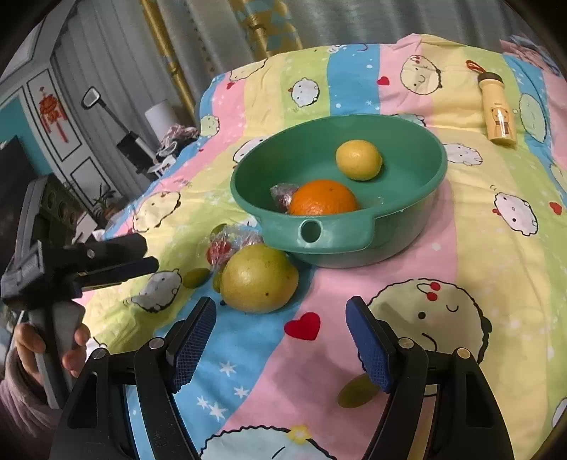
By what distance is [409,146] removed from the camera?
199 mm

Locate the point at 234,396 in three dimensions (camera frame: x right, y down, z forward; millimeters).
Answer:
(-36, 116, 132)

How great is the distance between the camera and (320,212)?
0.177 metres

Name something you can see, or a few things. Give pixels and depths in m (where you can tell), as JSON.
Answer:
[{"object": "small wrapped fruit", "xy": [282, 196], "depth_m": 0.245}, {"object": "yellow bottle", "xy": [498, 113]}, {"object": "green bowl", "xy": [418, 209], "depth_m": 0.124}, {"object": "lemon", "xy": [359, 159], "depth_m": 0.235}, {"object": "big yellow-green pear", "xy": [259, 278], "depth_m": 0.152}]

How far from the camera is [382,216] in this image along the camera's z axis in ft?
0.377

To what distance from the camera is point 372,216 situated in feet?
0.371

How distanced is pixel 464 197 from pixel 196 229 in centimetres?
35.7

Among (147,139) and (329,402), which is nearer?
(329,402)

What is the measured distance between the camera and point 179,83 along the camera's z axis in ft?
2.876

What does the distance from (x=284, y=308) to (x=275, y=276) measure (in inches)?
1.50

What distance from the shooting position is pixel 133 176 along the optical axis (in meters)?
1.608

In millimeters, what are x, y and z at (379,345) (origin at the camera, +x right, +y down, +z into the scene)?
(38, 40, 71)

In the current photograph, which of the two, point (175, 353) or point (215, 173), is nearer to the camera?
point (175, 353)

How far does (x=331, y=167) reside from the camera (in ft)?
0.934

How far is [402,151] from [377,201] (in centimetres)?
7.0

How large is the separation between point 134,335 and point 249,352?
0.516ft

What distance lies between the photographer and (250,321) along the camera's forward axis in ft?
0.581

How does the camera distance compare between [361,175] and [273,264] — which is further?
[361,175]
